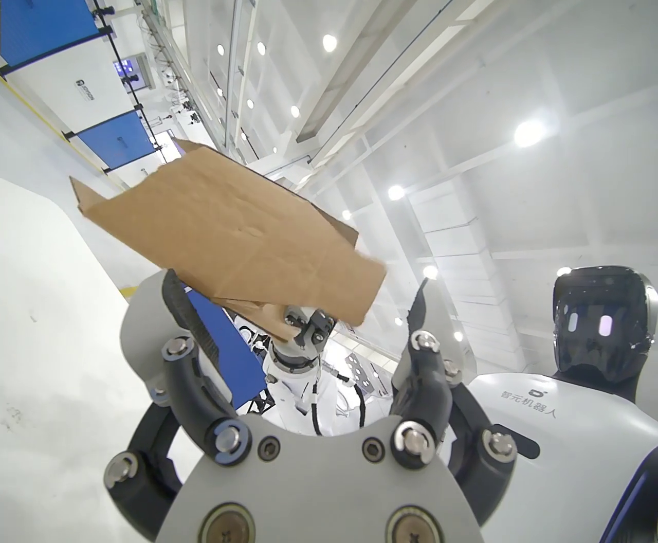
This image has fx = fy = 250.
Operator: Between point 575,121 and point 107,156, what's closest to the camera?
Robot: Point 575,121.
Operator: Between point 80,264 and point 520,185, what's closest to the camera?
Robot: Point 80,264.
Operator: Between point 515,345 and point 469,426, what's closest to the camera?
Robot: Point 469,426.
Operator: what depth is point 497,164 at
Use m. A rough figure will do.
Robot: 2.8 metres.
